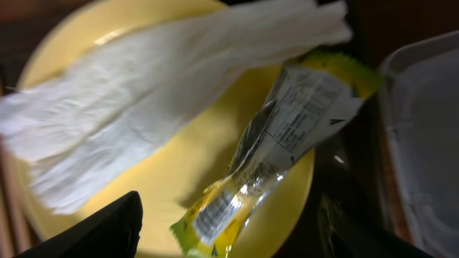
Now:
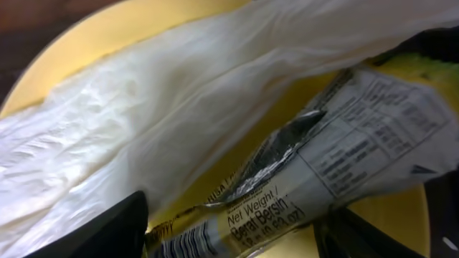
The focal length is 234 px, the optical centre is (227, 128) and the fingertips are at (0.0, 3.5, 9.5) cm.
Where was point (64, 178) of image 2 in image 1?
[81, 131]
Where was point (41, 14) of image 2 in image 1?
[37, 6]
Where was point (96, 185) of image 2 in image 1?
[106, 135]
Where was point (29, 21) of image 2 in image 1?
[27, 13]
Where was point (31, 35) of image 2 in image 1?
[31, 24]
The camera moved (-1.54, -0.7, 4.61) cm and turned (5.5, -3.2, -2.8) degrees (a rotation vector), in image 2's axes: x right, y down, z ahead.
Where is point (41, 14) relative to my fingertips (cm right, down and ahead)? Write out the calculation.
In image 1: (37, 6)
Lens distortion: small
Without the rotation = (37, 6) rotated by (-5.5, 3.2, 2.8) degrees = (70, 30)
Shift in x = 70 − 41 = 29 px
Pixels from centre = 70 − 227 = -157 px
Depth = (focal length × move right − pixels from centre × move ahead) / shift = (234 × (-1.54) − (-157) × 4.61) / 29 = (-360.36 − (-723.77)) / 29 = 363.41 / 29 = 12.5 cm
Right of the camera ≈ -10.1 cm
Down from the camera ≈ -6.2 cm
Offset = (right, down, depth) − fingertips = (-10.1, -6.2, 12.5) − (0.0, 3.5, 9.5) = (-10.1, -9.7, 3.0) cm
Between the fingers? no
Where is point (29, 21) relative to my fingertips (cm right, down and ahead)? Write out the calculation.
In image 1: (27, 13)
Lens distortion: small
Without the rotation = (27, 13) rotated by (-5.5, 3.2, 2.8) degrees = (61, 35)
Shift in x = 61 − 29 = 32 px
Pixels from centre = 61 − 227 = -166 px
Depth = (focal length × move right − pixels from centre × move ahead) / shift = (234 × (-1.54) − (-166) × 4.61) / 32 = (-360.36 − (-765.26)) / 32 = 404.9 / 32 = 12.7 cm
Right of the camera ≈ -10.9 cm
Down from the camera ≈ -5.9 cm
Offset = (right, down, depth) − fingertips = (-10.9, -5.9, 12.7) − (0.0, 3.5, 9.5) = (-10.9, -9.4, 3.2) cm
Between the fingers? no
